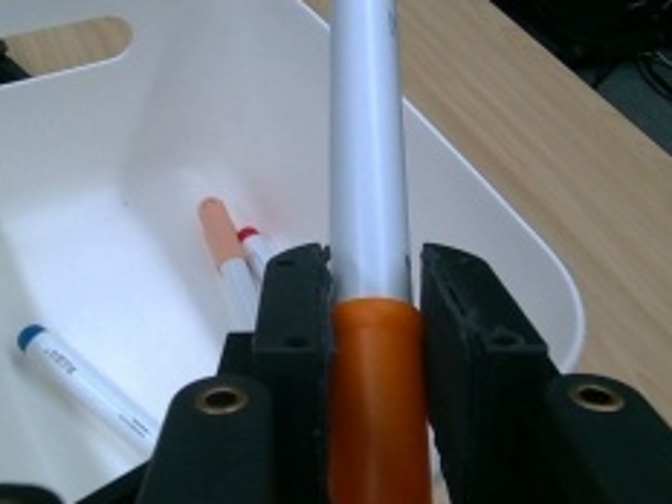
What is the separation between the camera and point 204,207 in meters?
0.35

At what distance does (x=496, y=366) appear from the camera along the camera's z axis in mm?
76

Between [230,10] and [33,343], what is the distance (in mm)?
181

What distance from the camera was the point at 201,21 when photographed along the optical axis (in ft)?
1.02

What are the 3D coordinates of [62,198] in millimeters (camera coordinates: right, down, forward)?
(-152, -30, 343)

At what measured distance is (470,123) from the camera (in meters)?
0.47

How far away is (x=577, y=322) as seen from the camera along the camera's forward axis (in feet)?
0.61

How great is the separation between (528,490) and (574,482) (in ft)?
0.06

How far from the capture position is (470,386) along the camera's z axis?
0.08m

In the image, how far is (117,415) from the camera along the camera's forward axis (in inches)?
10.74

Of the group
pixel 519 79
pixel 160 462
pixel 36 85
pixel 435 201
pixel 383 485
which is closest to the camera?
pixel 160 462

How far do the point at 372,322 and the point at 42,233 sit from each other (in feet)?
0.95

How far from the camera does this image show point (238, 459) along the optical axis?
0.201ft

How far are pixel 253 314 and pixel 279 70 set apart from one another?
4.63 inches

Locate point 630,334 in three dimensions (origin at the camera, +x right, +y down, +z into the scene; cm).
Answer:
(17.6, 5.0, 38.1)

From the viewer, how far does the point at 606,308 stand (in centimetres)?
39.0

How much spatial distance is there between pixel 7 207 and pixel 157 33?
0.399ft

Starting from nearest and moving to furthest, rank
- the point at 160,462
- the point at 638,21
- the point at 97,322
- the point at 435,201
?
the point at 160,462
the point at 435,201
the point at 97,322
the point at 638,21

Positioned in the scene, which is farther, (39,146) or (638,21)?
(638,21)

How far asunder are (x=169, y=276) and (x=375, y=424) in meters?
0.27

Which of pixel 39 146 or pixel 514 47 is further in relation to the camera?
pixel 514 47

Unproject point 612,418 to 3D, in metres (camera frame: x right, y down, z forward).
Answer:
(0.030, 0.018, 0.068)

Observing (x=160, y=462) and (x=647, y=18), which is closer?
(x=160, y=462)
